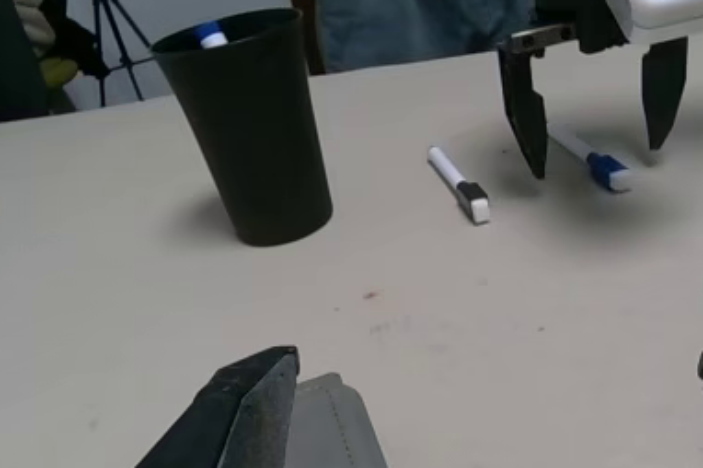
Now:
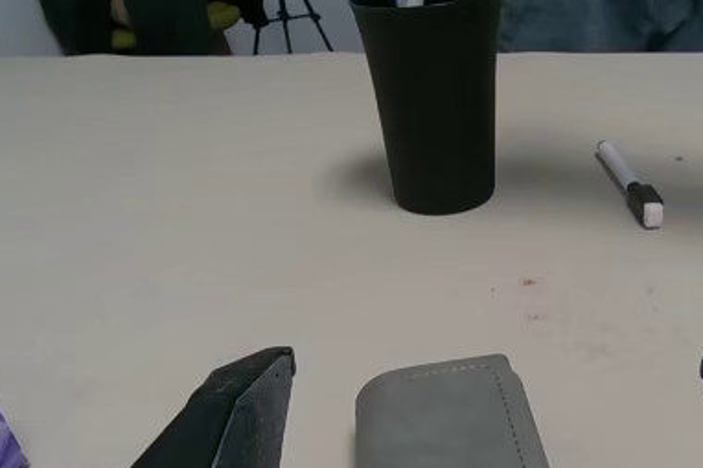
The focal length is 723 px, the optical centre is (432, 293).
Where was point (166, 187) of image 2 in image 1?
[0, 260]
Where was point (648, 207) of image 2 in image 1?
[475, 203]
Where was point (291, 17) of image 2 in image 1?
[135, 62]
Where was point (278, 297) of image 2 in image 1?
[124, 354]
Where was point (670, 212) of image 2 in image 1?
[498, 206]
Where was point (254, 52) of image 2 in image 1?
[100, 103]
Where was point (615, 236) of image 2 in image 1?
[449, 237]
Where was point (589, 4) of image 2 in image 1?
[414, 15]
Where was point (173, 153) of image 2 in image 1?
[6, 225]
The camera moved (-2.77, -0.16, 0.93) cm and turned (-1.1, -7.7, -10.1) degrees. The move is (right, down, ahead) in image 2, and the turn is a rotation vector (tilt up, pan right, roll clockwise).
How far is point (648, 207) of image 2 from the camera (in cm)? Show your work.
In image 1: (475, 203)
Lens distortion: small
With the camera's turn undone = (475, 203) rotated by (1.1, 7.7, 10.1) degrees = (590, 205)
Disparity in x = 590 - 648 = -58 px
Pixels from centre = 590 - 432 = 158 px
Depth = (focal length · move right - pixels from centre · move ahead) / disparity = (723 · (-2.77) - 158 · 0.93) / (-58) = (-2002.71 - 146.94) / (-58) = -2149.65 / (-58) = 37.1 cm
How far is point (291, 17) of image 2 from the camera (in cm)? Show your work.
In image 1: (135, 62)
Lens distortion: small
With the camera's turn undone = (135, 62) rotated by (1.1, 7.7, 10.1) degrees = (285, 18)
Disparity in x = 285 - 291 = -6 px, too small to triangulate
Estimated depth ≈ 226.0 cm
